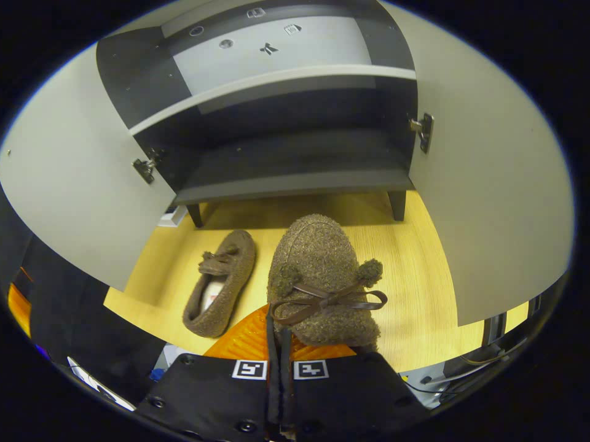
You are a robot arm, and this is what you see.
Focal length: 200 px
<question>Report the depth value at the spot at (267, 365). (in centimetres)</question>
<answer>6.1 cm.</answer>
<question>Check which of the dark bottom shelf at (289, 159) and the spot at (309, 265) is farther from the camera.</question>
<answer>The dark bottom shelf at (289, 159).</answer>
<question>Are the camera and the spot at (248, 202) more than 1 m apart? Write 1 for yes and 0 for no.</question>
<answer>0</answer>
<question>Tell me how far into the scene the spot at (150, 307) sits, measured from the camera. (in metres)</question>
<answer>0.323 m.</answer>
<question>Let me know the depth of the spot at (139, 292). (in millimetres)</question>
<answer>353 mm.</answer>
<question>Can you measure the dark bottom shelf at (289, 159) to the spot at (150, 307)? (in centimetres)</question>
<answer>49.7 cm.</answer>
